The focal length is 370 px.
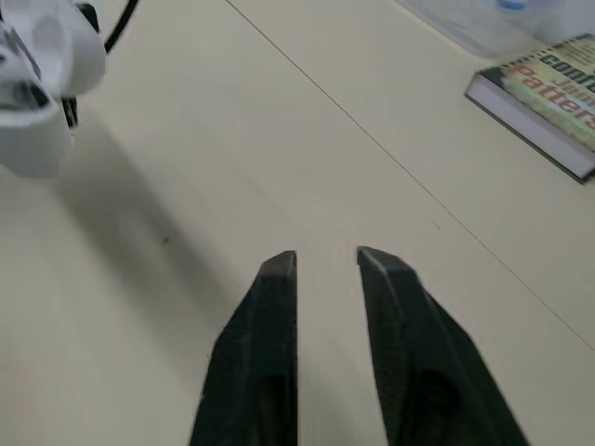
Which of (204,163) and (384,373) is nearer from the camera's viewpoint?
(384,373)

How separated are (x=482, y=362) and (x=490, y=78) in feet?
1.47

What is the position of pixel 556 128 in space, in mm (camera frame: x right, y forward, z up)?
(277, 383, 105)

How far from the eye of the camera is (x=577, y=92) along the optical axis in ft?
1.38

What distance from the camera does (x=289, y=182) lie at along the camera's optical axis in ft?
1.08

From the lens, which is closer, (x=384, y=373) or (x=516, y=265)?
(x=384, y=373)

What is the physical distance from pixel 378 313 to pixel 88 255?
10.03 inches

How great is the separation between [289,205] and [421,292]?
0.25 meters

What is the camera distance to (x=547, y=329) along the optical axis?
0.28m

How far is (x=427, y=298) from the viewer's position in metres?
0.07

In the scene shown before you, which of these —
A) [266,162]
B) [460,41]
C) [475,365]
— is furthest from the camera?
[460,41]

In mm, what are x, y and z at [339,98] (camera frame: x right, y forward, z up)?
(46, 409, 145)

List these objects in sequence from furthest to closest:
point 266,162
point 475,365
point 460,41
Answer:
point 460,41
point 266,162
point 475,365

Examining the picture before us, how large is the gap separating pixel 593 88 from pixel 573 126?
0.10 meters

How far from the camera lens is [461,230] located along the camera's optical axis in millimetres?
328

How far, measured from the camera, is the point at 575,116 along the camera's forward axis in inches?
15.47

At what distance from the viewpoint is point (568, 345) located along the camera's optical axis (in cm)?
27.8

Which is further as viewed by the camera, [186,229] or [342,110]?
[342,110]

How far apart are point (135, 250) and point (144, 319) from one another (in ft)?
0.18

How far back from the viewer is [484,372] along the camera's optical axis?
0.06 m

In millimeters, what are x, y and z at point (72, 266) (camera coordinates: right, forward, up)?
(-164, 257, -29)

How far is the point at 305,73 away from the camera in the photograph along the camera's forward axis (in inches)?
16.82
